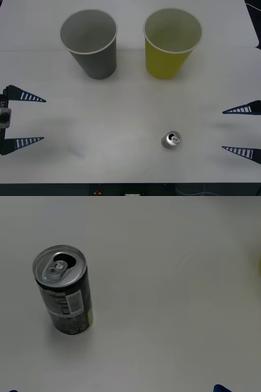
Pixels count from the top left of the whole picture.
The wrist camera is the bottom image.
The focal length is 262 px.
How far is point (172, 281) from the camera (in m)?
0.37
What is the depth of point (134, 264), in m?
0.38
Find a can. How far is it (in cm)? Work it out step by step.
Location: (64, 291)
Opposite edges: (42, 297), (89, 283)
Span in the image = √((89 - 42)² + (297 - 283)²) = 49 px
True span ≈ 4.9 cm
Distance from the camera = focal length · true span / span in the image = 262 · 4.9 / 49 = 26.2 cm
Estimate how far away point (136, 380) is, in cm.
29.3
